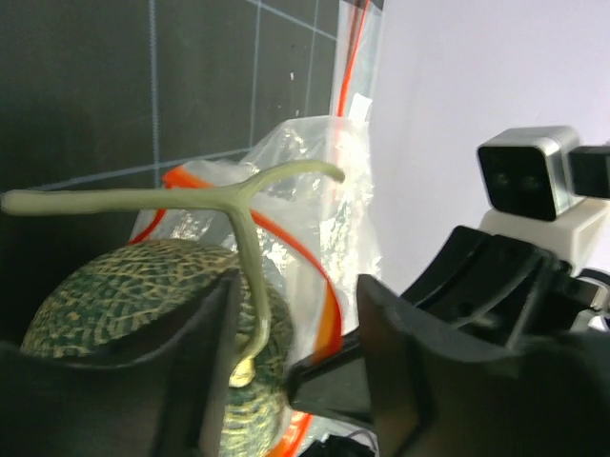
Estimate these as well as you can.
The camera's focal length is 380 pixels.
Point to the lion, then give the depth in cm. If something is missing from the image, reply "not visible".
not visible
Find the fruit and give the pixel. If something is missing from the image, reply "not visible".
[114, 286]
